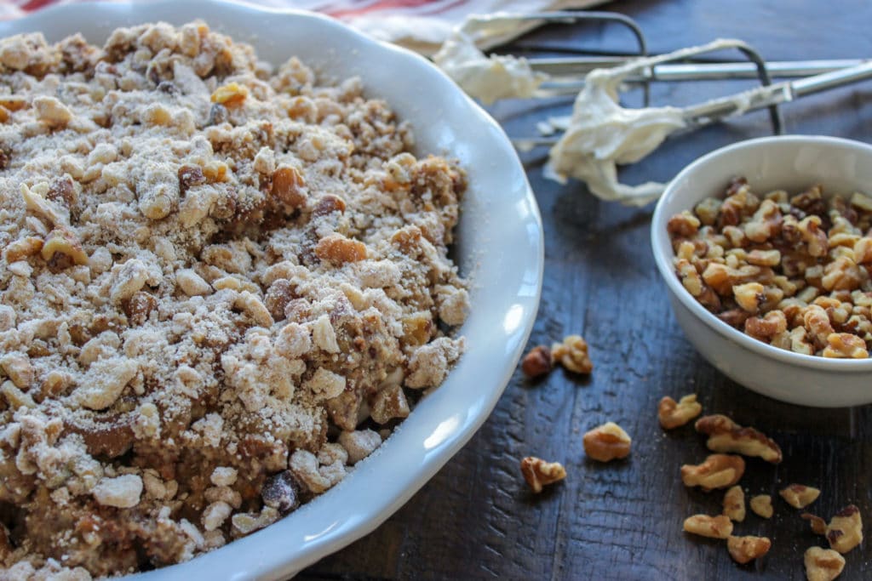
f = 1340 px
<question>Check the length of the chopped walnut seen at (737, 438). Report lengths in m. Number only.</question>
<answer>0.025</answer>
<question>Say the depth of the chopped walnut seen at (737, 438). Report lengths in m. Number only.</question>
<answer>0.370</answer>
